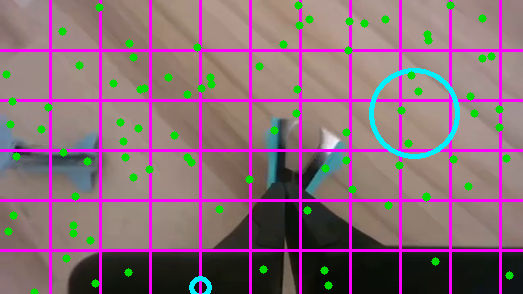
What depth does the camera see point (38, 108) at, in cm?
roughly 18cm
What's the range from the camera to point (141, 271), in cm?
roughly 4cm
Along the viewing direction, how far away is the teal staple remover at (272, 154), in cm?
roughly 16cm
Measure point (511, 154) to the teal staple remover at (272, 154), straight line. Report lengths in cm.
roughly 15cm
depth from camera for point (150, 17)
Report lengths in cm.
roughly 19cm
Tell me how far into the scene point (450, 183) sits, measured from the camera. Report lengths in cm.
roughly 16cm
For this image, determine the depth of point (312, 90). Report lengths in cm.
roughly 18cm
